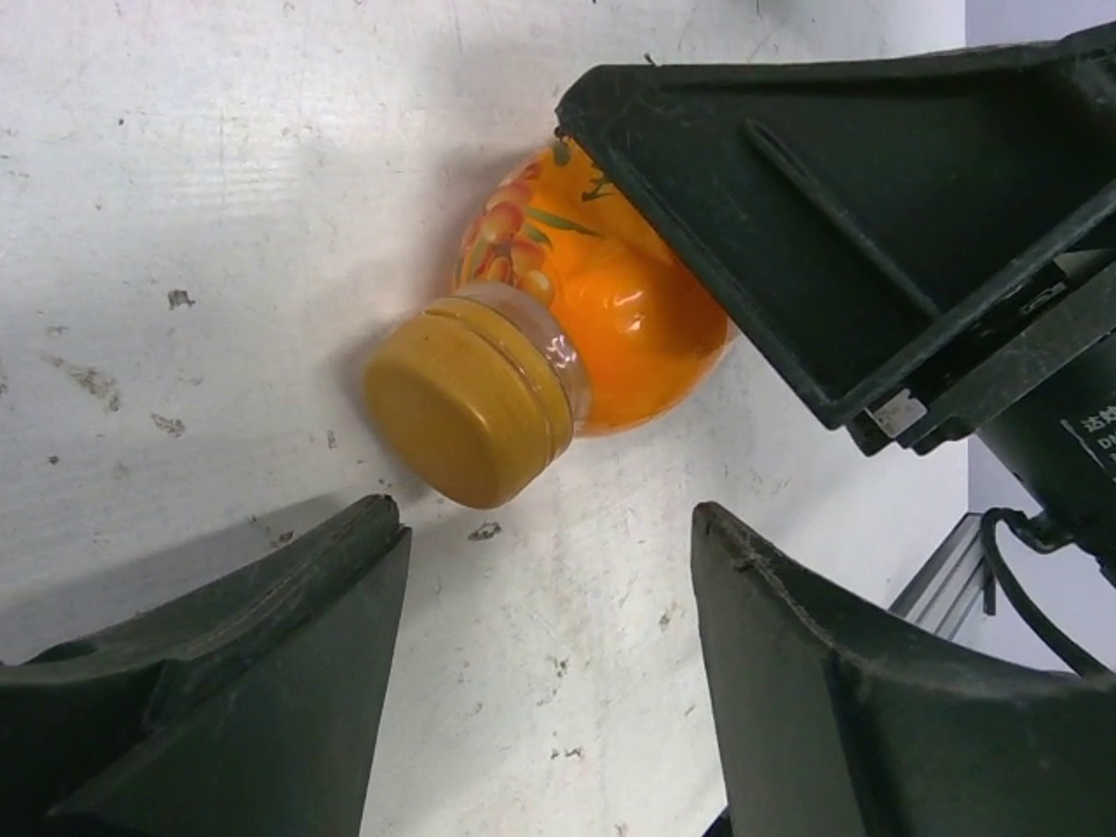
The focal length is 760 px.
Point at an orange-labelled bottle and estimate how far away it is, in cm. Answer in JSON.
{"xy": [571, 340], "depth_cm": 14.7}
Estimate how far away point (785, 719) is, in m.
0.08
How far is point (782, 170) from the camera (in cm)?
13.2
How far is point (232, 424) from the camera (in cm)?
14.3
